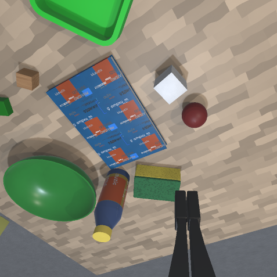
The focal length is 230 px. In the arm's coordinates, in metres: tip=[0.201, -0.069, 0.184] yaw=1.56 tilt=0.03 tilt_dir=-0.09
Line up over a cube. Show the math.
Cube: at (170, 84)
Where the gripper would land: (178, 60)
Error right in the picture ~ -0.012 m
Error up in the picture ~ -0.025 m
Picture right, in the arm's axes = (cos(yaw), sin(yaw)) = (cos(1.56), sin(1.56)) = (0.011, 1.000)
Picture up, in the arm's axes = (-sin(yaw), cos(yaw)) = (-1.000, 0.011)
Move = error right * picture right + error up * picture up = -0.012 * (0.011, 1.000) + (-0.025) * (-1.000, 0.011) = (0.025, -0.012) m
New position = tip + move = (0.201, -0.069) + (0.025, -0.012) = (0.226, -0.081) m
Distance to move = sqrt(0.025**2 + (-0.012)**2) = 0.028 m
Already lined up (within 0.02 m)? 0.028 >= 0.02, so no
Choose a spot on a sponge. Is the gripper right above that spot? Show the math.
Sponge: at (156, 182)
Where the gripper would land: (178, 60)
Error right in the picture ~ -0.034 m
Error up in the picture ~ -0.225 m
Picture right, in the arm's axes = (cos(yaw), sin(yaw)) = (cos(1.56), sin(1.56)) = (0.011, 1.000)
Picture up, in the arm's axes = (-sin(yaw), cos(yaw)) = (-1.000, 0.011)
Move = error right * picture right + error up * picture up = -0.034 * (0.011, 1.000) + (-0.225) * (-1.000, 0.011) = (0.225, -0.036) m
New position = tip + move = (0.201, -0.069) + (0.225, -0.036) = (0.426, -0.105) m
Distance to move = sqrt(0.225**2 + (-0.036)**2) = 0.228 m
Lined up (within 0.02 m)? 0.228 >= 0.02, so no
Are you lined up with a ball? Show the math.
Ball: at (194, 115)
Where the gripper would land: (178, 60)
Error right in the picture ~ 0.028 m
Error up in the picture ~ -0.073 m
Picture right, in the arm's axes = (cos(yaw), sin(yaw)) = (cos(1.56), sin(1.56)) = (0.011, 1.000)
Picture up, in the arm's axes = (-sin(yaw), cos(yaw)) = (-1.000, 0.011)
Move = error right * picture right + error up * picture up = 0.028 * (0.011, 1.000) + (-0.073) * (-1.000, 0.011) = (0.073, 0.027) m
New position = tip + move = (0.201, -0.069) + (0.073, 0.027) = (0.274, -0.042) m
Distance to move = sqrt(0.073**2 + 0.027**2) = 0.078 m
Lined up (within 0.02 m)? 0.078 >= 0.02, so no
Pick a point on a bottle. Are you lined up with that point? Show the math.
Bottle: at (110, 204)
Where the gripper would land: (178, 60)
Error right in the picture ~ -0.114 m
Error up in the picture ~ -0.230 m
Picture right, in the arm's axes = (cos(yaw), sin(yaw)) = (cos(1.56), sin(1.56)) = (0.011, 1.000)
Picture up, in the arm's axes = (-sin(yaw), cos(yaw)) = (-1.000, 0.011)
Move = error right * picture right + error up * picture up = -0.114 * (0.011, 1.000) + (-0.230) * (-1.000, 0.011) = (0.229, -0.117) m
New position = tip + move = (0.201, -0.069) + (0.229, -0.117) = (0.430, -0.186) m
Distance to move = sqrt(0.229**2 + (-0.117)**2) = 0.257 m
Lined up (within 0.02 m)? 0.257 >= 0.02, so no
